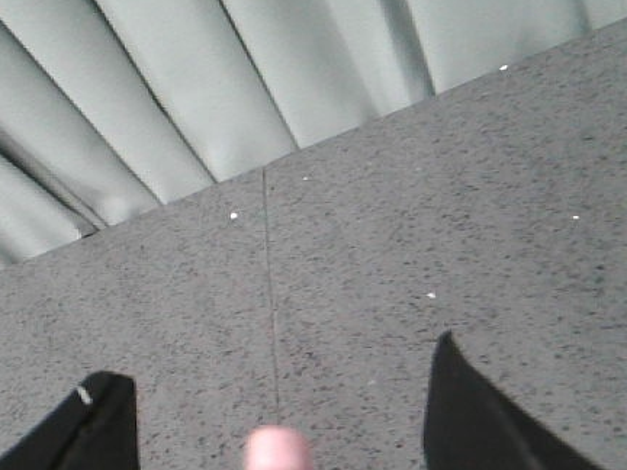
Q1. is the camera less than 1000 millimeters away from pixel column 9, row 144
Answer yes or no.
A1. yes

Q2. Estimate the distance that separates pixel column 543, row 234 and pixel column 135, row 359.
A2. About 250 millimeters.

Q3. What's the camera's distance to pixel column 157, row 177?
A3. It's about 546 millimeters away.

